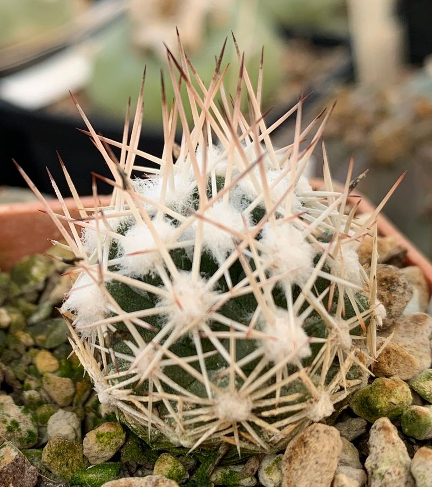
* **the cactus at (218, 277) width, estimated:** 41 mm
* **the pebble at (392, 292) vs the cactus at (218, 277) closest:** The cactus
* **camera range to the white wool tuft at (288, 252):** 112 mm
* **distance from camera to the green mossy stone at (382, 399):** 124 mm
